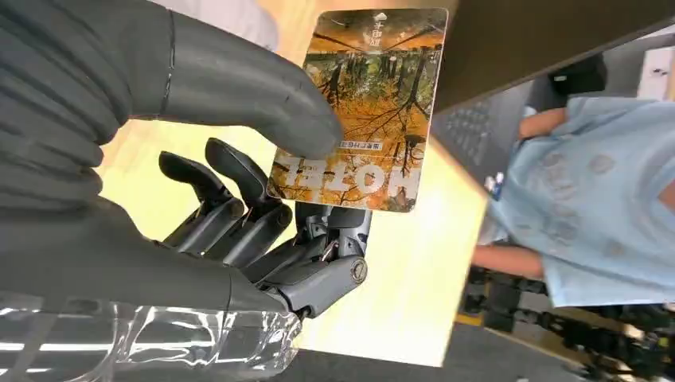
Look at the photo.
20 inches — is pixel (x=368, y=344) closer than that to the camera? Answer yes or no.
yes
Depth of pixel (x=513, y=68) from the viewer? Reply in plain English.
11.8 inches from the camera.
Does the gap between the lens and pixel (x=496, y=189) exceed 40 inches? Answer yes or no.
no
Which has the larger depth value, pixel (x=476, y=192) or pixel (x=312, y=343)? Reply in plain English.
Looks like pixel (x=476, y=192).
